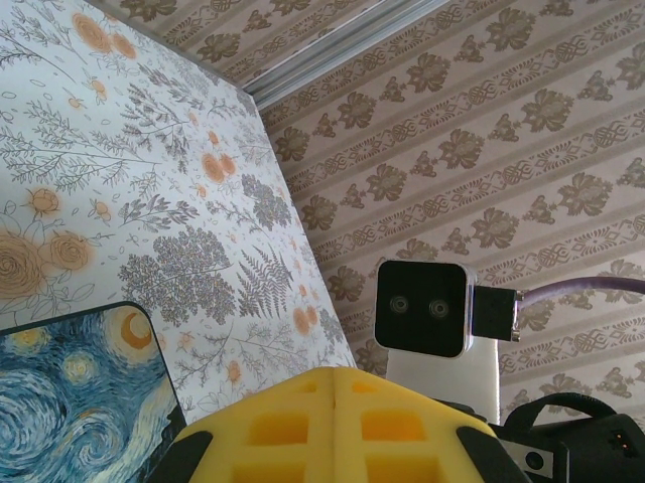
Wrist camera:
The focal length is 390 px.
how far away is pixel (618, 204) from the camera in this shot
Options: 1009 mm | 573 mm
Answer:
573 mm
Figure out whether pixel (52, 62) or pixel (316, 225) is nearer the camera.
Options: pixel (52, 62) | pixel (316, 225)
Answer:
pixel (52, 62)
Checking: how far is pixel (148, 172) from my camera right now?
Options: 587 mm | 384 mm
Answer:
384 mm
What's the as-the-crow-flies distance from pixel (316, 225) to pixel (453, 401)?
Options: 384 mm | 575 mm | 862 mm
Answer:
575 mm
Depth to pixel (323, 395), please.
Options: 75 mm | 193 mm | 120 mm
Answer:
75 mm
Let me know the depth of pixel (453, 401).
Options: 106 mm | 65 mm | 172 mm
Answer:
172 mm
